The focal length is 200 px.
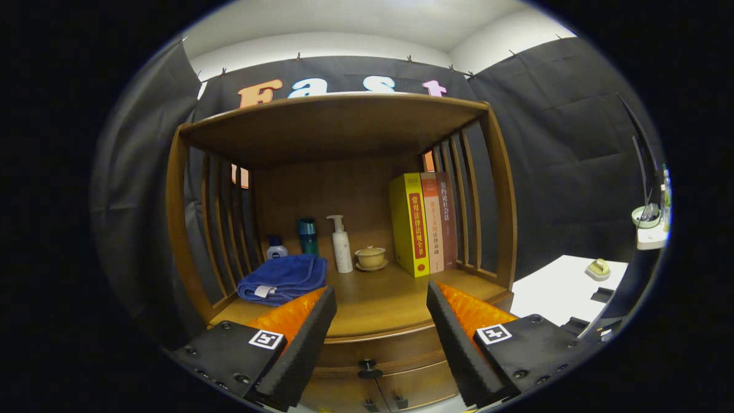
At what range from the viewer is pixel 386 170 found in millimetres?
625

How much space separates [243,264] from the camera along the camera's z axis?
17.02 inches

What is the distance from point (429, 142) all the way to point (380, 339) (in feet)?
1.708

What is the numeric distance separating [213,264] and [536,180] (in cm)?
156.5

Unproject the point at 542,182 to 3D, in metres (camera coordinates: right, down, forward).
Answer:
(1.094, -0.179, 0.898)

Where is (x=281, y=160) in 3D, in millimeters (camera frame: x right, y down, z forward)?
(-248, -152, 531)

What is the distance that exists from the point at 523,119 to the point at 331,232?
1.494 metres

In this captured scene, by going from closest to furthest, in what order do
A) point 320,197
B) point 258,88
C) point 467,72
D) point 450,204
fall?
1. point 450,204
2. point 320,197
3. point 258,88
4. point 467,72

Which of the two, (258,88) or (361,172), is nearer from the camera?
(361,172)

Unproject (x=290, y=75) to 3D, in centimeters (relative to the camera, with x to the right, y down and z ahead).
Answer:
(-51.0, -96.7, 95.6)

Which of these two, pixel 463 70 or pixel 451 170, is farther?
pixel 463 70

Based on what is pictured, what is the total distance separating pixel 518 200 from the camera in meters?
1.053

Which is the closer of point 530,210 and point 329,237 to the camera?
point 329,237

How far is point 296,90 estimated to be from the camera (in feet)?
3.113

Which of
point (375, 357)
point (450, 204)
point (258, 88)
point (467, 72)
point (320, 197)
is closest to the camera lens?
point (375, 357)

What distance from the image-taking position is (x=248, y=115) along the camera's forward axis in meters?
0.243

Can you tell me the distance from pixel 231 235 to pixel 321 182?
0.318 m

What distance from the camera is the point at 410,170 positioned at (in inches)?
24.99

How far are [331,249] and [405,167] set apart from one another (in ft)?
1.240

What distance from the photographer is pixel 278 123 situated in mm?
300

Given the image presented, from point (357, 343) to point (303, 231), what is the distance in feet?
1.251

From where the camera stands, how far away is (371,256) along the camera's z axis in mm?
530

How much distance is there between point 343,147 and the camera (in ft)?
1.628
